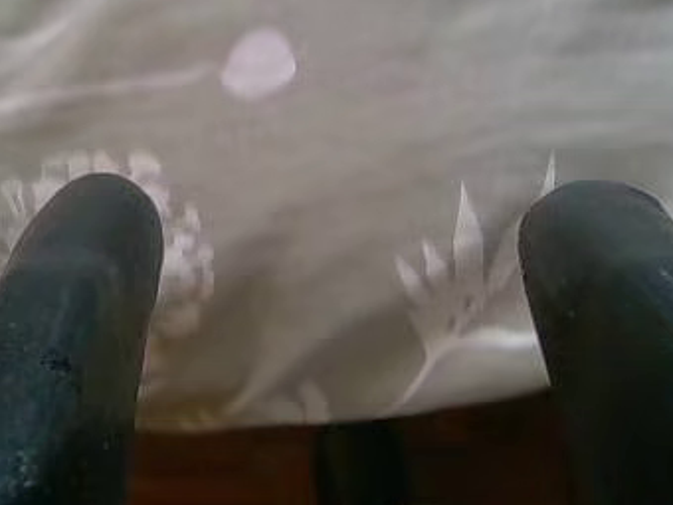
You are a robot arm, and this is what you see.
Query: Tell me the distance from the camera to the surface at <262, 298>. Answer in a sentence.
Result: In camera coordinates, the surface at <262, 298> has a depth of 220 millimeters.
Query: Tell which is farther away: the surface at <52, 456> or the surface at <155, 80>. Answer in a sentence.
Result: In this photo, of the surface at <52, 456> and the surface at <155, 80>, the more distant one is the surface at <155, 80>.
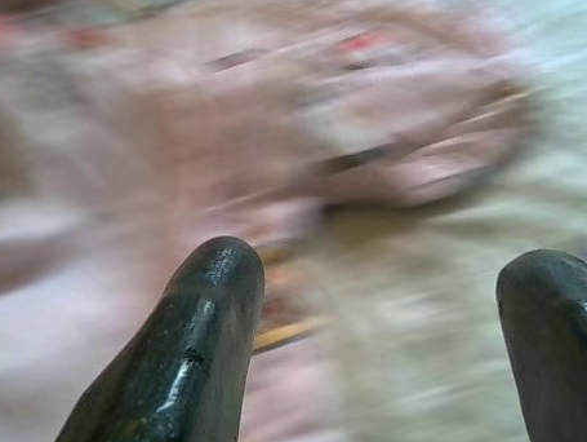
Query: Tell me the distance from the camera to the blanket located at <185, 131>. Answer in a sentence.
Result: In camera coordinates, the blanket located at <185, 131> has a depth of 321 millimeters.
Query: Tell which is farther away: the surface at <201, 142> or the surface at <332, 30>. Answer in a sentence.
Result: In this photo, of the surface at <201, 142> and the surface at <332, 30>, the more distant one is the surface at <332, 30>.
